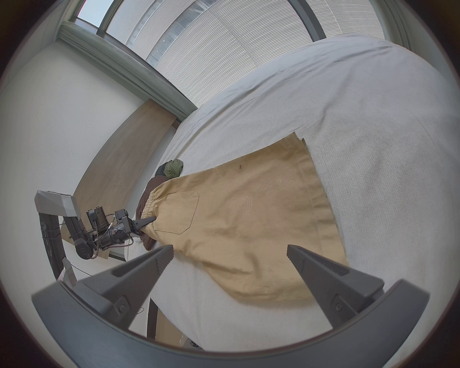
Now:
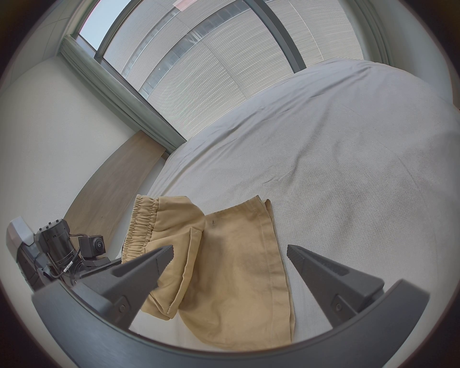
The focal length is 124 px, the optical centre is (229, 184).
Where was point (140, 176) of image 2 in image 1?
[151, 144]
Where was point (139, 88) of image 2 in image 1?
[145, 58]
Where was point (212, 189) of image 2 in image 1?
[233, 142]
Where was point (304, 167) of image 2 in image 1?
[332, 117]
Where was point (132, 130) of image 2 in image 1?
[141, 100]
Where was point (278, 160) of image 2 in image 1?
[305, 112]
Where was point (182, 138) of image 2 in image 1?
[193, 105]
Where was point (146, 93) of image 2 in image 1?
[154, 61]
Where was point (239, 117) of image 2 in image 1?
[257, 79]
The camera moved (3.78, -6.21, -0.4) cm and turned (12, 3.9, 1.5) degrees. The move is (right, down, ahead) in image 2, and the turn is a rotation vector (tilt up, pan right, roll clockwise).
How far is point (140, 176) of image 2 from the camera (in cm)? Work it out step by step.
Same point in image 1: (151, 144)
Lens distortion: too large to triangulate
Estimated depth: about 101.2 cm
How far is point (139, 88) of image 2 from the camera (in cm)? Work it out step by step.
Same point in image 1: (145, 58)
Lens distortion: too large to triangulate
Estimated depth: about 92.9 cm
